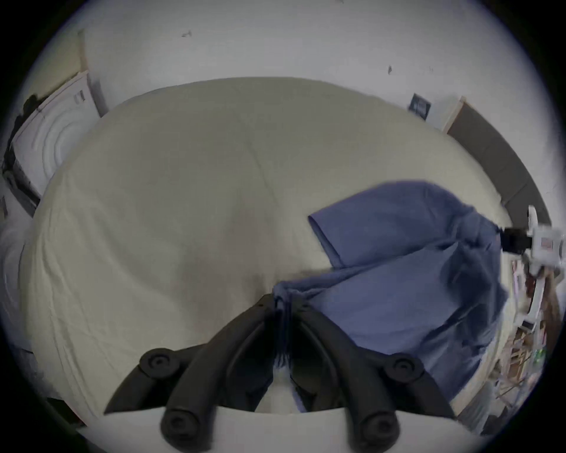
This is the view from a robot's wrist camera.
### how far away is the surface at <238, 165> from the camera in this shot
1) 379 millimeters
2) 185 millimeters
2

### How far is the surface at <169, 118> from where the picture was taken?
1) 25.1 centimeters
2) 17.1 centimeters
1

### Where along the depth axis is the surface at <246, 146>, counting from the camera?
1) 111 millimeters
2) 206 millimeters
2

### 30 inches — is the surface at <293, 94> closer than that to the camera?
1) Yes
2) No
1

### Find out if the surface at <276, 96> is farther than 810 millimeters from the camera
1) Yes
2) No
2

